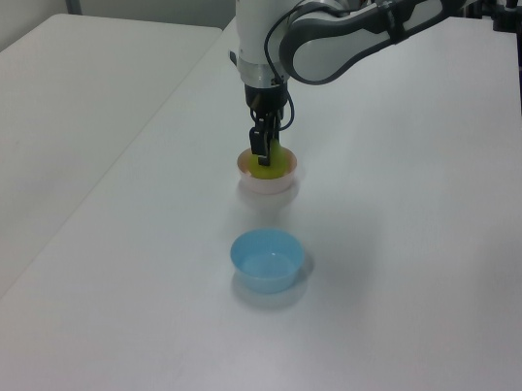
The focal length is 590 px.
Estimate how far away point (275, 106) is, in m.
1.003
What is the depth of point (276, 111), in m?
1.010
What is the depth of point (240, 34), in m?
0.930
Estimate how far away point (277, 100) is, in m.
0.999
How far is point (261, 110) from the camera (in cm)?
100.7
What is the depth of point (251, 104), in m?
1.012
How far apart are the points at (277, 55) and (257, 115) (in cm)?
12.4
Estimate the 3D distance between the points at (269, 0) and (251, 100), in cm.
18.9
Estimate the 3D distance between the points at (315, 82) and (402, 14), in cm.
14.9
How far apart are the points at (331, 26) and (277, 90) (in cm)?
19.5
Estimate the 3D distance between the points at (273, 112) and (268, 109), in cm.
1.1
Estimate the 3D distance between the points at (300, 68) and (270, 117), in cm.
20.8
